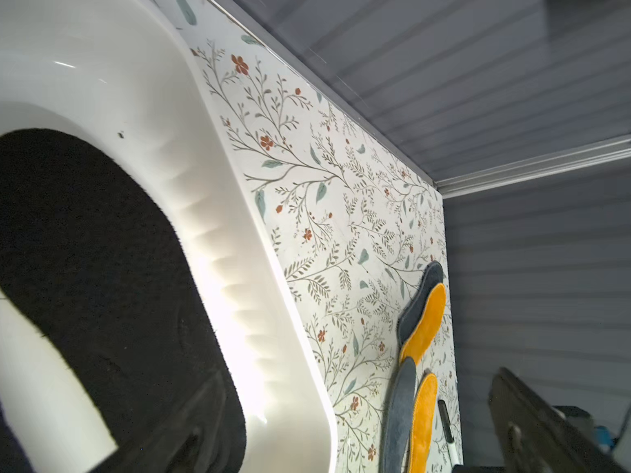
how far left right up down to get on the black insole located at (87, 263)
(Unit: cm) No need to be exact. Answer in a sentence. To aim the arm at the black insole located at (87, 263), jog it 15cm left and 0cm up.
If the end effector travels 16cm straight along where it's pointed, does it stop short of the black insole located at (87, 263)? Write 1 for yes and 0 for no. 0
